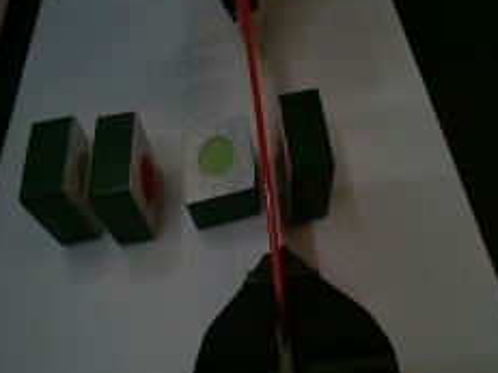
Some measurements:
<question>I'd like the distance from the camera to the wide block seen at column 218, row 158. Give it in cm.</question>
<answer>15.3 centimetres.</answer>
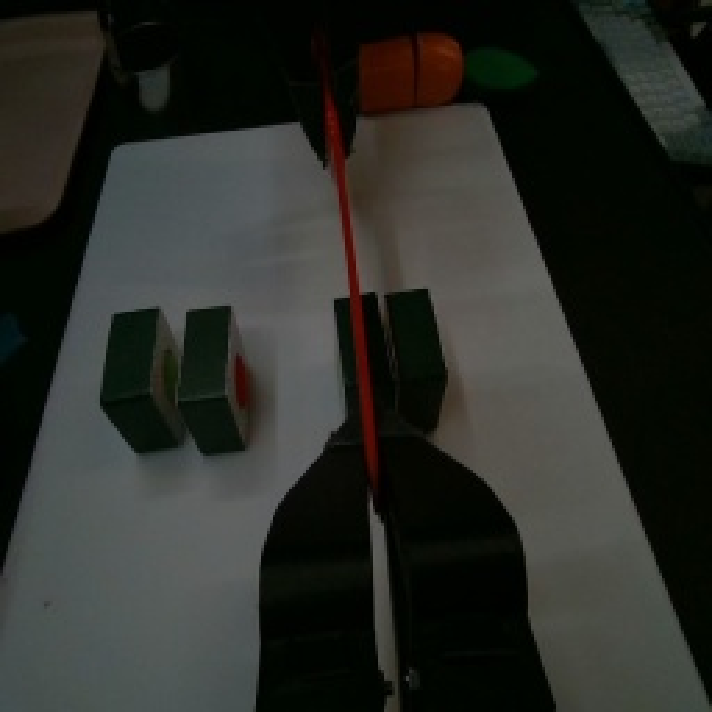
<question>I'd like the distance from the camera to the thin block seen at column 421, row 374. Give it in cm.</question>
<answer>16.4 centimetres.</answer>
